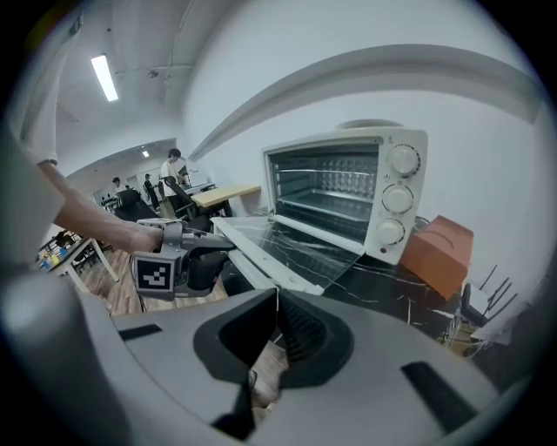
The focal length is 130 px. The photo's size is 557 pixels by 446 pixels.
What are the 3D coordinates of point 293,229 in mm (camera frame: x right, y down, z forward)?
(42, 19, 439)

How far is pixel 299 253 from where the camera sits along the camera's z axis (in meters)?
0.326

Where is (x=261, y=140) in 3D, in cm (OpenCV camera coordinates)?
(-18.3, -77.4, 109.6)

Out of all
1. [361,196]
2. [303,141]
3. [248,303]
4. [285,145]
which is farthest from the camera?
[361,196]

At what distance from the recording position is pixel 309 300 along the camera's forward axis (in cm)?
8.5

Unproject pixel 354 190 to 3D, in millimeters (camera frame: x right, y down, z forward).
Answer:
(280, -127, 454)

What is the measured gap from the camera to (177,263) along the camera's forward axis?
14.3 centimetres

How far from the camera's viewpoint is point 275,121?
0.906 meters

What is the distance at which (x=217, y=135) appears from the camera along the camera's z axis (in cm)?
161.0

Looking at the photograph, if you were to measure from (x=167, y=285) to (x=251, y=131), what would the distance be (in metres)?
1.415

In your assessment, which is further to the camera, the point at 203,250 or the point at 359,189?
the point at 359,189

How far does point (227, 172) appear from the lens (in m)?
1.780

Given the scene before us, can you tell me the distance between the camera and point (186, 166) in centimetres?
324.2

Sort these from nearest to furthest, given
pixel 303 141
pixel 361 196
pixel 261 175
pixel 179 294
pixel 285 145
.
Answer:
pixel 179 294 < pixel 303 141 < pixel 285 145 < pixel 361 196 < pixel 261 175

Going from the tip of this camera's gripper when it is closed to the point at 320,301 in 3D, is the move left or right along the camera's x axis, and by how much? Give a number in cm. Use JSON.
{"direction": "right", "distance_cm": 3.5}

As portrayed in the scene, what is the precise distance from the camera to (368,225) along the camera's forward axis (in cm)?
24.0

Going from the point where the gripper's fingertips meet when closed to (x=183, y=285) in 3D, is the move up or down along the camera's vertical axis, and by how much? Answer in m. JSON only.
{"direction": "down", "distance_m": 0.038}

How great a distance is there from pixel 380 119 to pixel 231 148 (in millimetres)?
1732

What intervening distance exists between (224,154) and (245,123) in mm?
678

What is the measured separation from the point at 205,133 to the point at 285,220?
2.100 metres

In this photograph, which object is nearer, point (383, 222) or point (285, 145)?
point (383, 222)

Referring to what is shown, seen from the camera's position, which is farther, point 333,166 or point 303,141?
point 333,166

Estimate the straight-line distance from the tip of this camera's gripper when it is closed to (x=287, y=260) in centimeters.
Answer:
20.5

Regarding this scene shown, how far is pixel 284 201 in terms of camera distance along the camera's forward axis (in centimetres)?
42.9

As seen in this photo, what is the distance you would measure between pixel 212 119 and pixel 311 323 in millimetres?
2089

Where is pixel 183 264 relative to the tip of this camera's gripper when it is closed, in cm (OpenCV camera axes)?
(-13.5, 0.6, 5.3)

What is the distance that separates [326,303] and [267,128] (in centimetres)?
127.2
